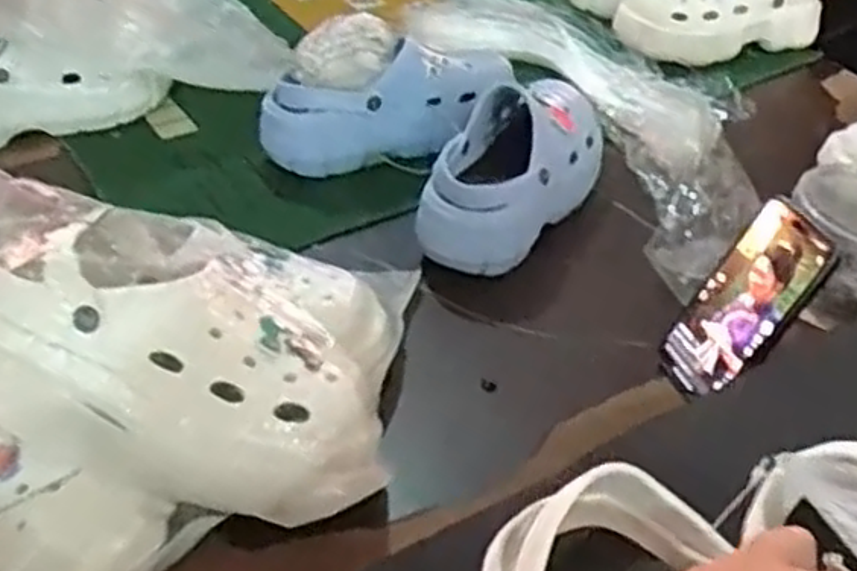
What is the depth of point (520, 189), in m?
0.86
